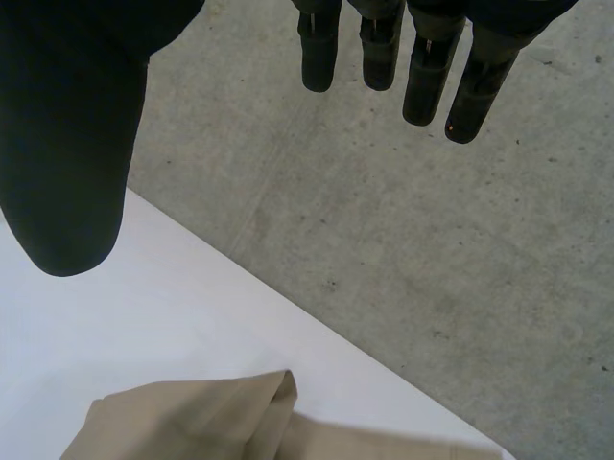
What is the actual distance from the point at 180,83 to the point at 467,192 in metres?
0.585

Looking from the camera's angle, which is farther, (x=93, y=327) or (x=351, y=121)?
(x=351, y=121)

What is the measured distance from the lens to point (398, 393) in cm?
63.7

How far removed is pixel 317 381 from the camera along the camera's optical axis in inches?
21.79

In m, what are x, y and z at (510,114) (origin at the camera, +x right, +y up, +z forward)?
(0.324, 0.176, 0.587)

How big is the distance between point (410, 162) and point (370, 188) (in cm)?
7.9

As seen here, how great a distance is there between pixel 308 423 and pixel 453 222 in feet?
1.267

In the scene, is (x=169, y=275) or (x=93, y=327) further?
(x=169, y=275)

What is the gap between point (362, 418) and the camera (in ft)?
1.761

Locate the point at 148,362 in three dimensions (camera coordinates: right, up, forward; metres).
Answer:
(-0.180, -0.158, 0.436)

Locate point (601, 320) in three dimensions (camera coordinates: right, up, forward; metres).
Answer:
(0.462, -0.146, 0.581)

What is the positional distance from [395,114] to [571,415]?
57.2 centimetres

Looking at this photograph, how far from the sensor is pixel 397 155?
0.648m

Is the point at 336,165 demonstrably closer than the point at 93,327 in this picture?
No

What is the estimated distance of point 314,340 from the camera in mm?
650

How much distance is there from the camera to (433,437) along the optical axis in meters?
0.580

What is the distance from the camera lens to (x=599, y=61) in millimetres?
545

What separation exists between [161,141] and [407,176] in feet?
1.651

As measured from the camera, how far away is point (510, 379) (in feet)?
2.069

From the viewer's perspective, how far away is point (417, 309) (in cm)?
66.6

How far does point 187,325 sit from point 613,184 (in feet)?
2.149
